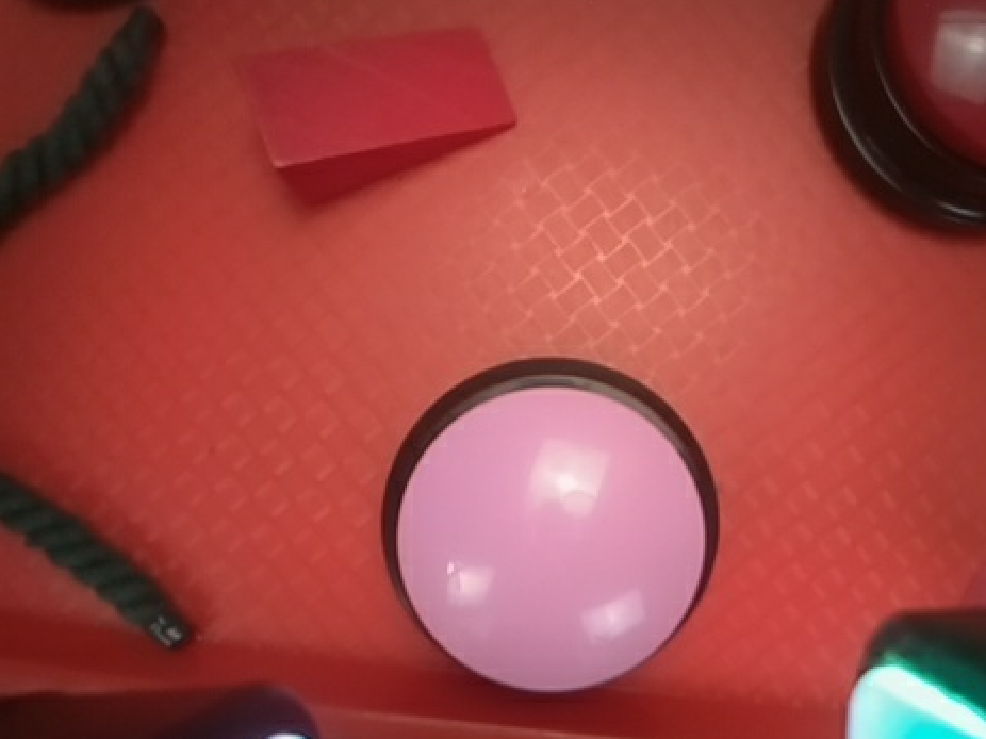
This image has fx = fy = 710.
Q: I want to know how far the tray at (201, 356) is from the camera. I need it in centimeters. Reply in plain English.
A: Measured from the camera, the tray at (201, 356) is 18.7 centimeters away.
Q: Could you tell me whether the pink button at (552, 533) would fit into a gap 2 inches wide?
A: no
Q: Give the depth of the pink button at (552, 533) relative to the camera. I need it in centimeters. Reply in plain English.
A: The pink button at (552, 533) is at a depth of 15.7 centimeters.
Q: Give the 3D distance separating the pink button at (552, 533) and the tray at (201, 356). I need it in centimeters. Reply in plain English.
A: The real-world distance between the pink button at (552, 533) and the tray at (201, 356) is approximately 11.2 centimeters.
